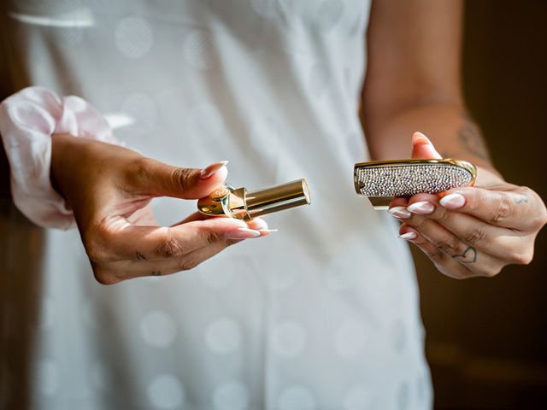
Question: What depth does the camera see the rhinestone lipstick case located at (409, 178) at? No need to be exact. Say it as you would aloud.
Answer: forty-seven centimetres

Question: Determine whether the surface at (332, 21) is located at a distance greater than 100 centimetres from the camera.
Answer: no

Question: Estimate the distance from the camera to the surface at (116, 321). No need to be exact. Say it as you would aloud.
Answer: sixty-eight centimetres

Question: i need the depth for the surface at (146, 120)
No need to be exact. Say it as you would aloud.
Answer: sixty-seven centimetres

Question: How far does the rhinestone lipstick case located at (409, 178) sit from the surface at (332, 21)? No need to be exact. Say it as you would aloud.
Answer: twenty-five centimetres

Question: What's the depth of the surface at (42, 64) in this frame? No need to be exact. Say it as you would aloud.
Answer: sixty-five centimetres

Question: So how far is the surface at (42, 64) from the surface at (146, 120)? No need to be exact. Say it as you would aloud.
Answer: ten centimetres

